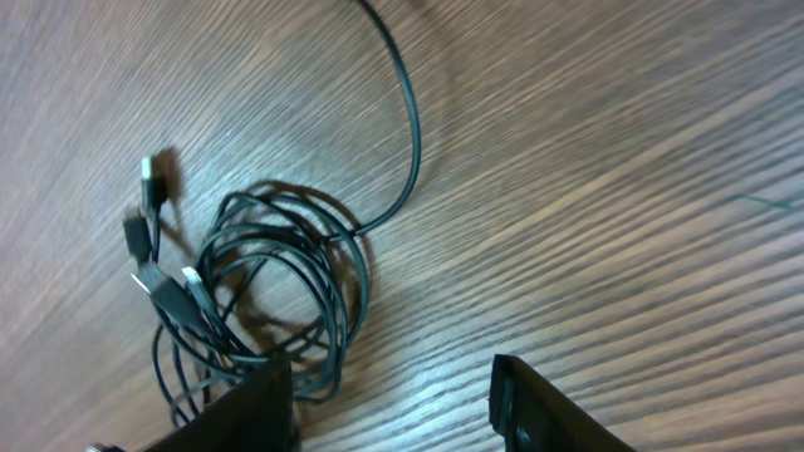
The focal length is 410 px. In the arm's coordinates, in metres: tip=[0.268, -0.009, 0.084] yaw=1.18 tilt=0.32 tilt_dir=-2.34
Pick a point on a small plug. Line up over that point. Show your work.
Small plug: at (155, 183)
Spot straight below the gripper: (463, 240)
Offset right in the image ≈ -0.175 m
Offset up in the image ≈ 0.015 m
Image right, in the arm's axes = (cos(yaw), sin(yaw)) = (cos(1.18), sin(1.18)) = (0.381, 0.925)
Image up, in the arm's axes = (-sin(yaw), cos(yaw)) = (-0.925, 0.381)
Move = offset right · image right + offset up · image up = -0.175 · (0.381, 0.925) + 0.015 · (-0.925, 0.381) = (-0.081, -0.156) m
Target = tip + move = (0.268, -0.009) + (-0.081, -0.156) = (0.187, -0.165) m
Length of the move = √((-0.081)² + (-0.156)²) = 0.176 m
Already lined up (within 0.02 m)? 0.176 ≥ 0.02, so no
